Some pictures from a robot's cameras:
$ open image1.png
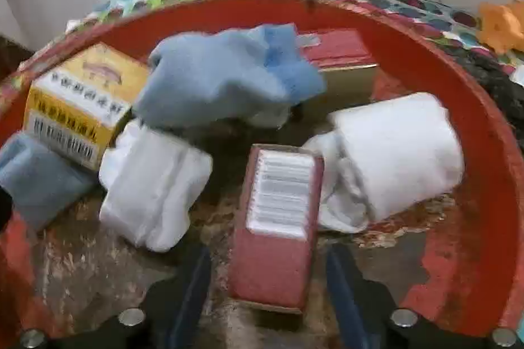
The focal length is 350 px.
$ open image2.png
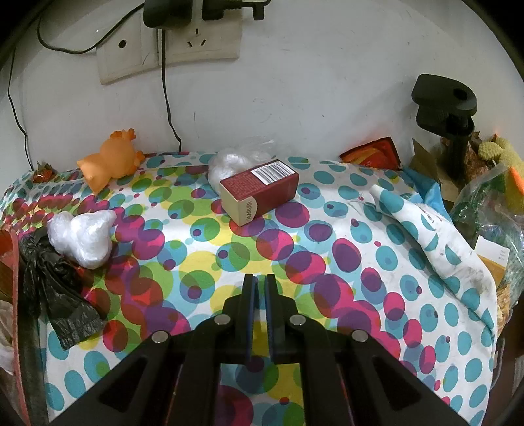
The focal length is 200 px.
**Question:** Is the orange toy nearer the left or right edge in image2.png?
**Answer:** left

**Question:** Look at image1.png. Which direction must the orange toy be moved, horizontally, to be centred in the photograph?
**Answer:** left

